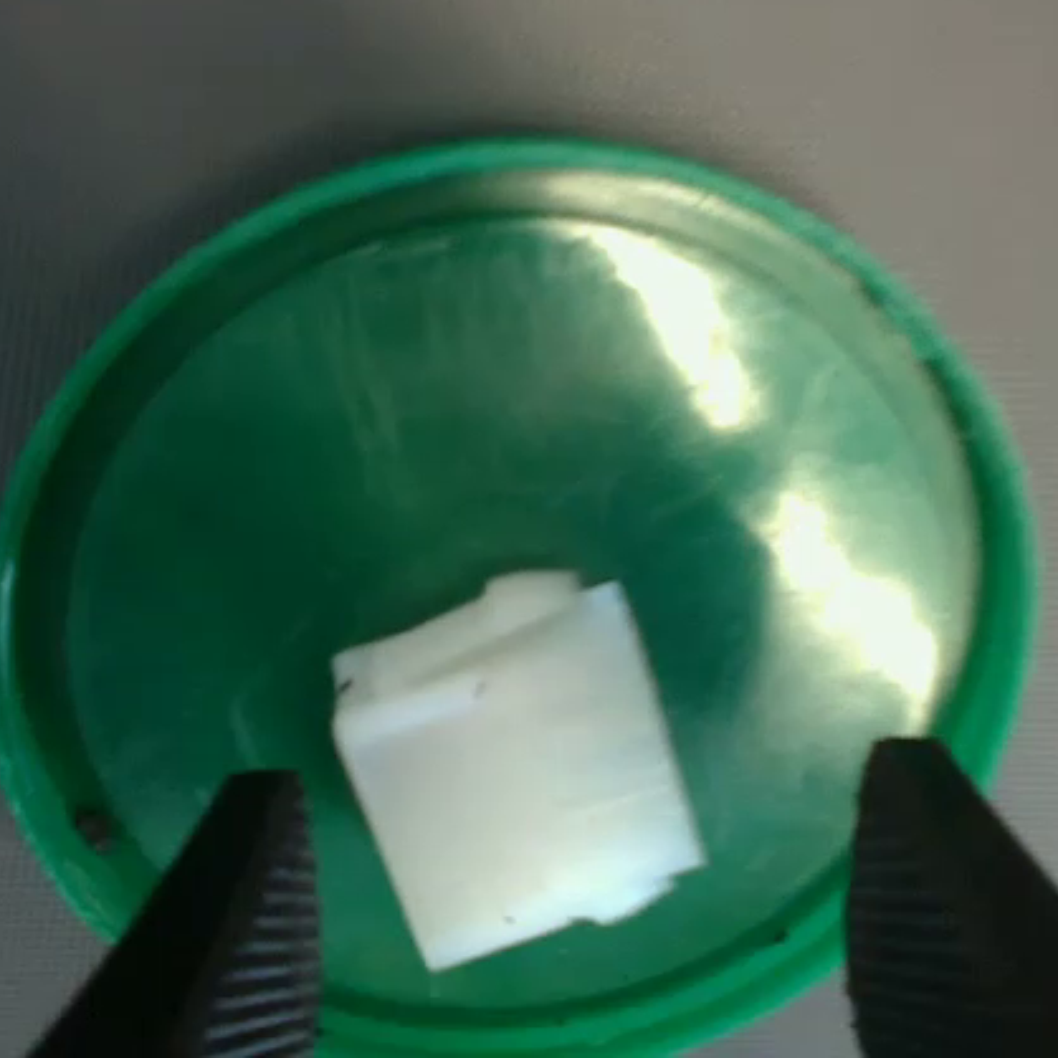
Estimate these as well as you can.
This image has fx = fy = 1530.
Query: Give your best guess for how wide the white terminal at [515, 768] is. In inches, please. Roughly is fine. Digits only.
Result: 1
Query: From the camera, how far is the white terminal at [515, 768], in inches? Roughly is fine. Digits only.
Result: 5
Query: Estimate how far from the lens the lid at [380, 426] is. In inches, please. Roughly is fine. Digits only.
Result: 5
